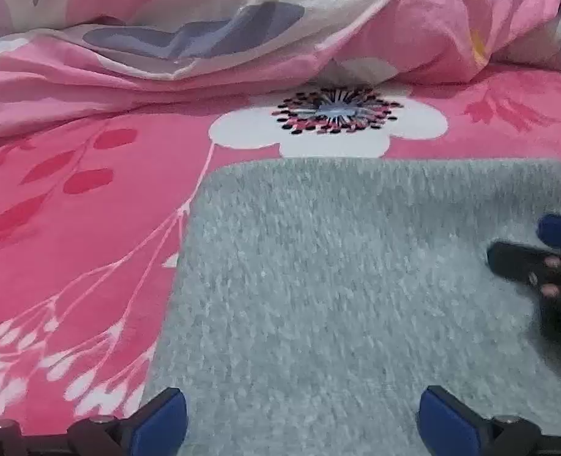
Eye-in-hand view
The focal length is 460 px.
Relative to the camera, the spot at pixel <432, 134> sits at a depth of 0.430 meters.
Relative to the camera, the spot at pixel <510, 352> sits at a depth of 0.157 meters.
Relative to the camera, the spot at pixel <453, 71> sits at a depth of 0.524 meters.
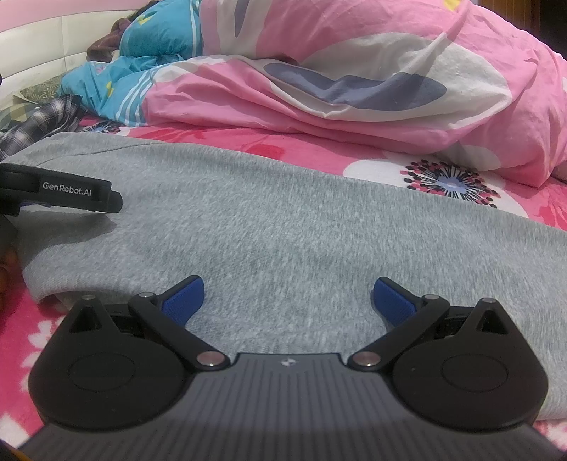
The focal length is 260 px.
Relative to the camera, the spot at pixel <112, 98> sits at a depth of 0.445 meters.
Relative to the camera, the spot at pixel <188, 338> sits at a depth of 0.063 meters.
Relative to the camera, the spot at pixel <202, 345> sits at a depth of 0.061 meters.
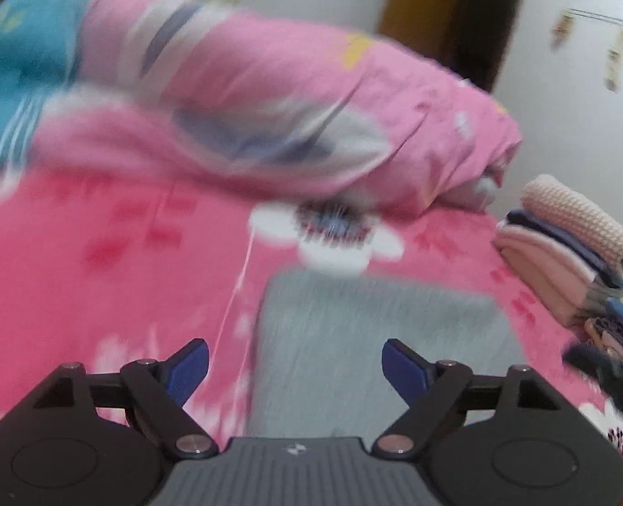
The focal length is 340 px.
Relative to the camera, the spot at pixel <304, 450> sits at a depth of 0.060 meters.
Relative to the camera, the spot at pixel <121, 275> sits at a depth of 0.291 meters.
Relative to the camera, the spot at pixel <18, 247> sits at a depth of 0.263 meters.
